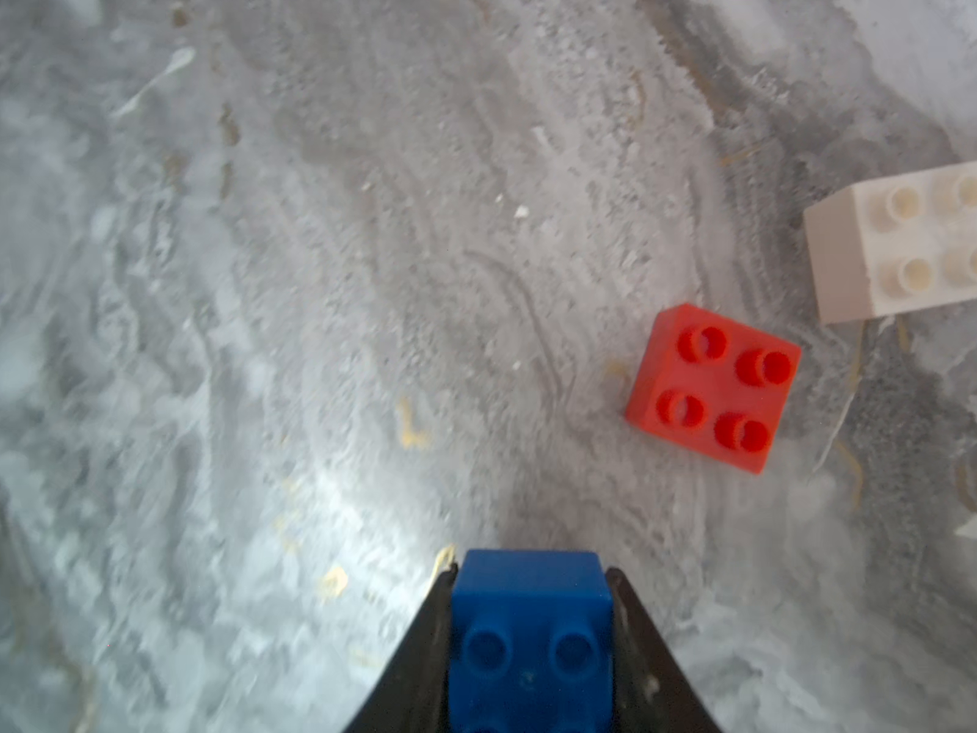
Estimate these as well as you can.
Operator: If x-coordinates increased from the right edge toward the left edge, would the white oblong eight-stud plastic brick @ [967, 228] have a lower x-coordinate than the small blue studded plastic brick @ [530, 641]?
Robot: Yes.
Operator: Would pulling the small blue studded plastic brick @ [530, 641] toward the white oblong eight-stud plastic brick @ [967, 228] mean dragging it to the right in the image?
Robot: Yes.
